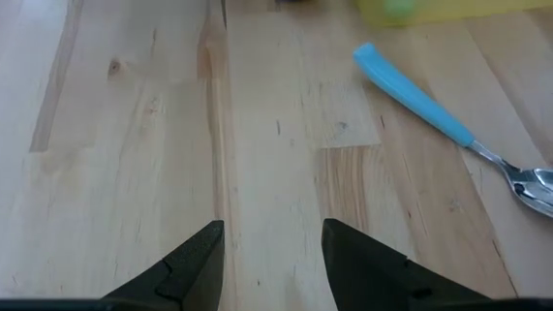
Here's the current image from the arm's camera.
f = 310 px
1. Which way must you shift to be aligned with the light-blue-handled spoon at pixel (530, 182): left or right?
right
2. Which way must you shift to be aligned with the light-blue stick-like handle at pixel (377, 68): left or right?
right
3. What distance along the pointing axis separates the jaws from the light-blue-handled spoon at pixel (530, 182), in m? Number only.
0.055
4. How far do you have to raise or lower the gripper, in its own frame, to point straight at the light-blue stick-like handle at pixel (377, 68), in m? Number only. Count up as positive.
0.053
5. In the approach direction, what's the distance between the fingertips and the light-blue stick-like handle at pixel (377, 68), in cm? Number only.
11.1
